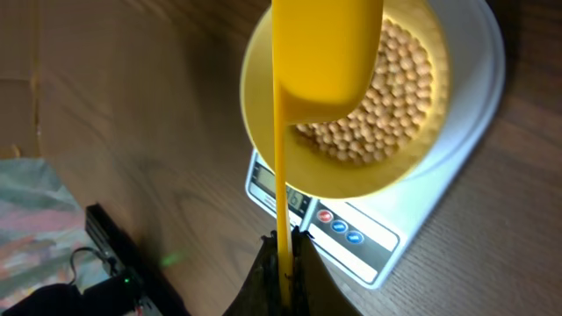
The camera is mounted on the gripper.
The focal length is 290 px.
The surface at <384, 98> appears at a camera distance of 16.9 cm.
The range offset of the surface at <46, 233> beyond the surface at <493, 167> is 72.8 cm.
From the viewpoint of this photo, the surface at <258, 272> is 7.0 cm away.
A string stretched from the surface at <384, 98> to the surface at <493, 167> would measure 8.5 cm.
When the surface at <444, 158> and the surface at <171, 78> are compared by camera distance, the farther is the surface at <171, 78>.
